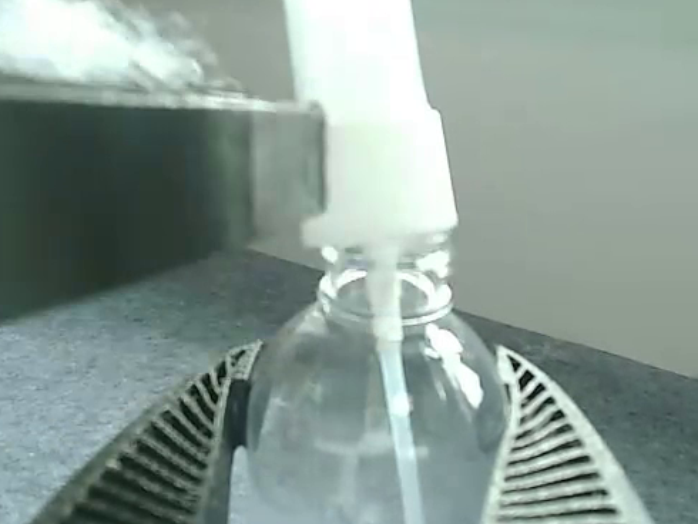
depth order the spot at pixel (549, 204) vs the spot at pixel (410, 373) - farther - the spot at pixel (549, 204)
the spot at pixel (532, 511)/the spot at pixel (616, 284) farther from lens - the spot at pixel (616, 284)
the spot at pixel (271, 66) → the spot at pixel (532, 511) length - 50 cm
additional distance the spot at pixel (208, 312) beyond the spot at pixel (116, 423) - 13 cm
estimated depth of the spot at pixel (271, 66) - 54 cm
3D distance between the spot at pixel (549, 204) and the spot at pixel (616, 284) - 7 cm
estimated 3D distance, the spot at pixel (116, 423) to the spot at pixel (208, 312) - 14 cm
